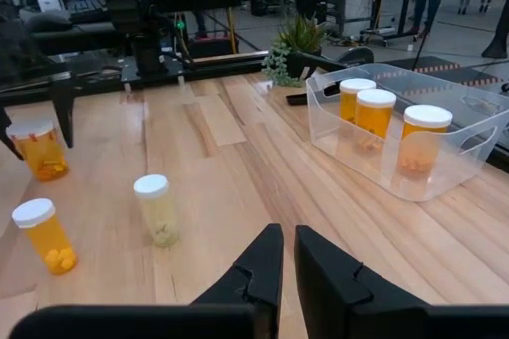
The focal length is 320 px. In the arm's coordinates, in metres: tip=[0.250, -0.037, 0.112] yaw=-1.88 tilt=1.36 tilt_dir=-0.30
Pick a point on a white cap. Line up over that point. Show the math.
White cap: pixel (429, 116)
Spot straight below the gripper: below the picture
Offset right in the picture ≈ 0.163 m
Offset up in the picture ≈ 0.234 m
Picture right, in the arm's axes = (cos(yaw), sin(yaw)) = (cos(-1.88), sin(-1.88)) = (-0.304, -0.953)
Picture up, in the arm's axes = (-sin(yaw), cos(yaw)) = (0.953, -0.304)
Move = offset right × picture right + offset up × picture up = 0.163 × (-0.304, -0.953) + 0.234 × (0.953, -0.304) = (0.173, -0.226) m
Target = tip + move = (0.250, -0.037) + (0.173, -0.226) = (0.423, -0.263) m
Length of the move = √(0.173² + (-0.226)²) = 0.285 m
Already lined up (within 0.02 m)? 0.285 ≥ 0.02, so no
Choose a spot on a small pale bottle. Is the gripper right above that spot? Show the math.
Small pale bottle: pixel (153, 193)
Spot straight below the gripper: below the picture
Offset right in the picture ≈ -0.100 m
Offset up in the picture ≈ 0.133 m
Picture right, in the arm's axes = (cos(yaw), sin(yaw)) = (cos(-1.88), sin(-1.88)) = (-0.304, -0.953)
Picture up, in the arm's axes = (-sin(yaw), cos(yaw)) = (0.953, -0.304)
Move = offset right × picture right + offset up × picture up = -0.100 × (-0.304, -0.953) + 0.133 × (0.953, -0.304) = (0.157, 0.055) m
Target = tip + move = (0.250, -0.037) + (0.157, 0.055) = (0.407, 0.018) m
Length of the move = √(0.157² + 0.055²) = 0.166 m
Lined up (within 0.02 m)? 0.166 ≥ 0.02, so no
